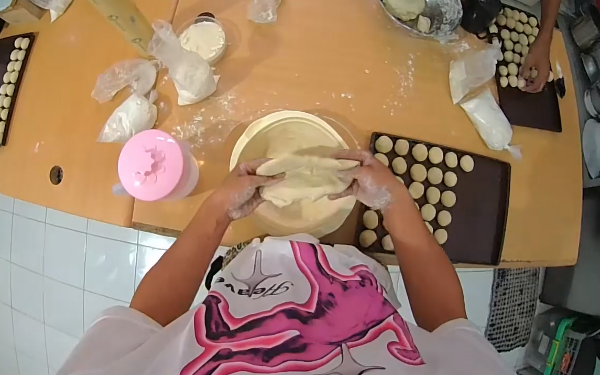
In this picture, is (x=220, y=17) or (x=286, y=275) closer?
(x=286, y=275)

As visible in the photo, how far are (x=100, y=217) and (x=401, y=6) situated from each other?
2.792ft

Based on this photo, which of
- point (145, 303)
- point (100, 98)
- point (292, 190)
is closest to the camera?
point (145, 303)

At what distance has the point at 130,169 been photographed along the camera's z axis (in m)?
0.48

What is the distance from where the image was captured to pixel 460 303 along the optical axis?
386 mm

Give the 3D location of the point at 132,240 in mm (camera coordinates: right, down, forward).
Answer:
(-754, 256, 1316)

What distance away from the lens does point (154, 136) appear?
0.50 m

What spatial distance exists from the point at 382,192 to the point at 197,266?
0.30 metres

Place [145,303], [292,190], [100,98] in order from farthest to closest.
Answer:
[100,98]
[292,190]
[145,303]

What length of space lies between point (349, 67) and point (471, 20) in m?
0.35

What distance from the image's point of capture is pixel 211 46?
2.043ft

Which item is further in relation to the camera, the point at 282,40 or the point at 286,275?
the point at 282,40

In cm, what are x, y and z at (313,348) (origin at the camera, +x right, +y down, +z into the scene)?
(1.6, 14.3, 26.1)

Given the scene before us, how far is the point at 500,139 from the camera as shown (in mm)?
633

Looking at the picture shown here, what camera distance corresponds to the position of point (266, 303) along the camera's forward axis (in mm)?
321

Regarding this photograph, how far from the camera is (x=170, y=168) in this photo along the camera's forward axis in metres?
0.49

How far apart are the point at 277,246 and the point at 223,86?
0.40 m

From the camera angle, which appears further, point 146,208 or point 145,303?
point 146,208

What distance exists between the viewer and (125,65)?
62.3 cm

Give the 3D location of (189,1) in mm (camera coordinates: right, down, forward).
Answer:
(-263, -460, 666)

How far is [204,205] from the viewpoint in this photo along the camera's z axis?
475mm

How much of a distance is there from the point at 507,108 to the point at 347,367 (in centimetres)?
71.7

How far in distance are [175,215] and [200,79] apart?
0.904 ft
